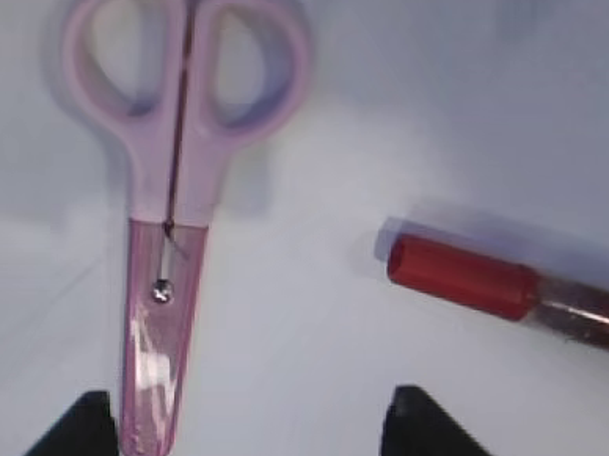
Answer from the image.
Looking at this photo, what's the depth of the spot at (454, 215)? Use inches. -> The depth of the spot at (454, 215) is 7.5 inches.
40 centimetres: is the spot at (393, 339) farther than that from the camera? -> nope
